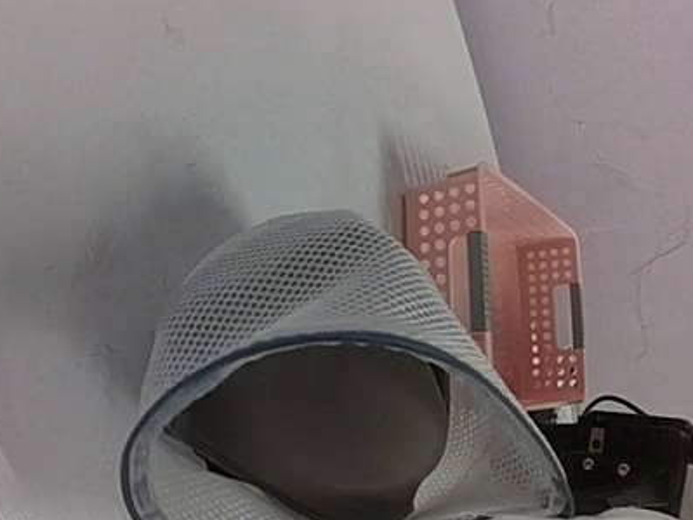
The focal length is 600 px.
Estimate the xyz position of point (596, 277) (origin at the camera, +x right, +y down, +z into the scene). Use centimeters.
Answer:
(33.4, 2.1, 74.8)

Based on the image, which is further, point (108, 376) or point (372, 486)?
point (108, 376)

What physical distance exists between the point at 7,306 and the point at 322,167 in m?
0.26

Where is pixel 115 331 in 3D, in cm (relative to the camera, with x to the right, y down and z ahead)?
(-11.9, 3.6, 28.8)

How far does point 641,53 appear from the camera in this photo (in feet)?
2.11

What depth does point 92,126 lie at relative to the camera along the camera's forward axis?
0.961 feet

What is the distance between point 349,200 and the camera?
1.534 ft

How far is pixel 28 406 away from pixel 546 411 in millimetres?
633

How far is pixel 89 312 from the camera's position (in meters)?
0.28

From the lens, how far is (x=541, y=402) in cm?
66.2

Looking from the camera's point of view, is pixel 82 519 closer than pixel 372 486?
No

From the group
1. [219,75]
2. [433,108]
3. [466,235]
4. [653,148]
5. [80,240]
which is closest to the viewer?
[80,240]

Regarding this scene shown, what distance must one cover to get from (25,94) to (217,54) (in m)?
0.14

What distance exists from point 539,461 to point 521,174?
0.60 metres

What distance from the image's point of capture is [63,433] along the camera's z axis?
0.836 feet

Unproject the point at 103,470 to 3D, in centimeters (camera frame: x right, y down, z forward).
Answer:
(-12.2, 10.4, 26.8)

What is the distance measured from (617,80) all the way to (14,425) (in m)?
0.72

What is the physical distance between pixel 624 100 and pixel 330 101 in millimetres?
421

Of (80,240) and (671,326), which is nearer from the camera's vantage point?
(80,240)

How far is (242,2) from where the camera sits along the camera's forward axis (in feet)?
1.31

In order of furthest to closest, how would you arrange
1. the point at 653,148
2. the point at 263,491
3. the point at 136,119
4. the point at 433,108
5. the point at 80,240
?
the point at 653,148 → the point at 433,108 → the point at 136,119 → the point at 80,240 → the point at 263,491

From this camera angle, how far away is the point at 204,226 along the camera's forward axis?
0.35m

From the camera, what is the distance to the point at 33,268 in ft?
0.84
